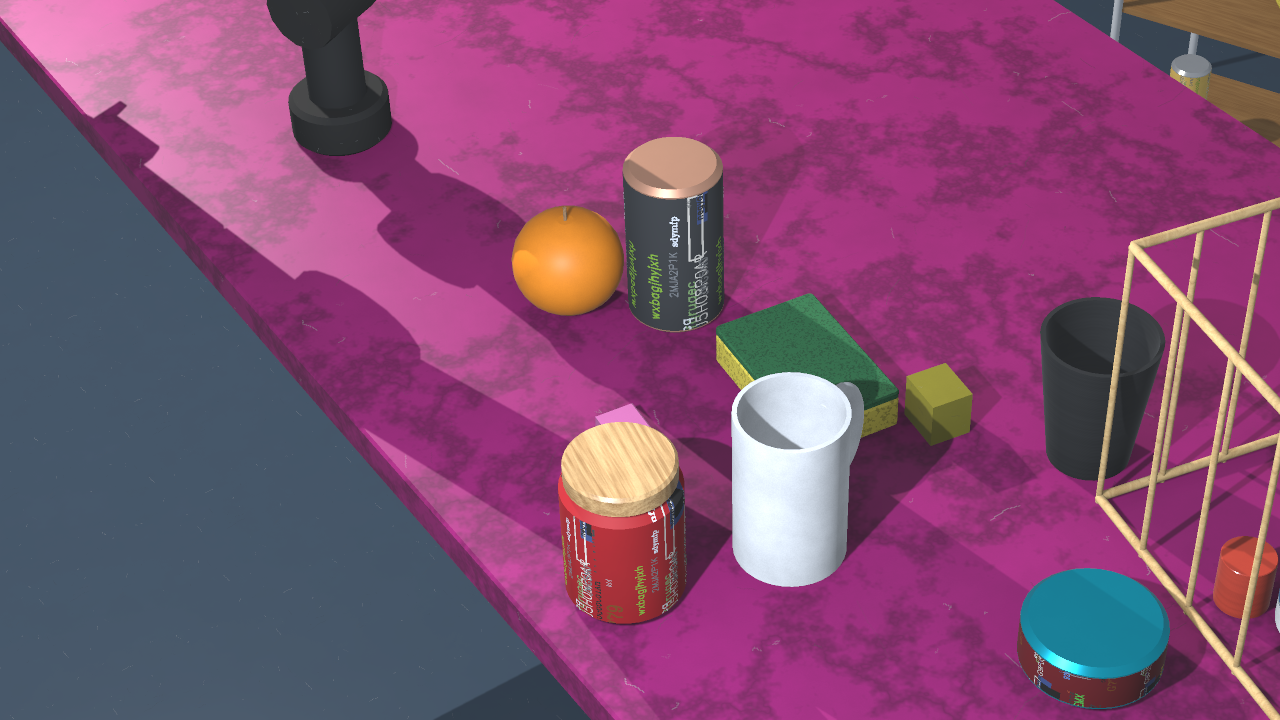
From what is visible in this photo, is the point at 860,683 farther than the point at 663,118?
No

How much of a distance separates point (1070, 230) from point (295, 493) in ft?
4.462

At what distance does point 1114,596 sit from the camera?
1379 mm

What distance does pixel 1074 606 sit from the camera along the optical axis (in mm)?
1374

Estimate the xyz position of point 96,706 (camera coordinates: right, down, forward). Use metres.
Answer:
(-0.590, 0.376, 2.582)

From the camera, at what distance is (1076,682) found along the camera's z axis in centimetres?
134.5

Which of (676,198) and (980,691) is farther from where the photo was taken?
(676,198)

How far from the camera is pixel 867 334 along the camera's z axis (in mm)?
1613

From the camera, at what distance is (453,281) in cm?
167.0

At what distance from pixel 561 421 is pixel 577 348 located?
7.3 cm

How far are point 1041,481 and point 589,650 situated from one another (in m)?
0.313

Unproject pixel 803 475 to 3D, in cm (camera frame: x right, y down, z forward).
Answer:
(9.5, 6.7, 137.9)

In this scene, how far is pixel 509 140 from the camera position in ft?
5.885

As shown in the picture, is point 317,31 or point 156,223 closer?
point 317,31

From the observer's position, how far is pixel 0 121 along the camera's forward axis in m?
3.414

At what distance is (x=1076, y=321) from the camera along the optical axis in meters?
1.490

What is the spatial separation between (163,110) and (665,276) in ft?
1.577
